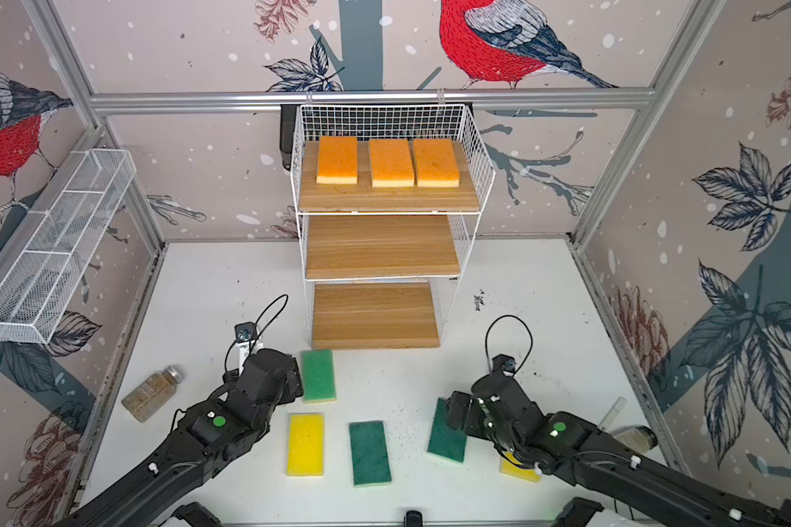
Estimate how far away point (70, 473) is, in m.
0.890
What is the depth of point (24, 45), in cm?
78.5
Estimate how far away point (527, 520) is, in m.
0.805
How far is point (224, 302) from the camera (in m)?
1.099
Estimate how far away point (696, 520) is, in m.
0.459
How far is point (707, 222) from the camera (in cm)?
80.5
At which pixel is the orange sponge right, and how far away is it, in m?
(436, 165), 0.747 m
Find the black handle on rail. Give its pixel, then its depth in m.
(412, 523), 0.750 m
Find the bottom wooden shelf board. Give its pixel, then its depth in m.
(346, 316), 1.060 m
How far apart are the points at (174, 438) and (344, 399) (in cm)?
44.7
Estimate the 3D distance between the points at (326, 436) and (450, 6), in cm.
86.7
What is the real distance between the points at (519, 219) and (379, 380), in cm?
61.4
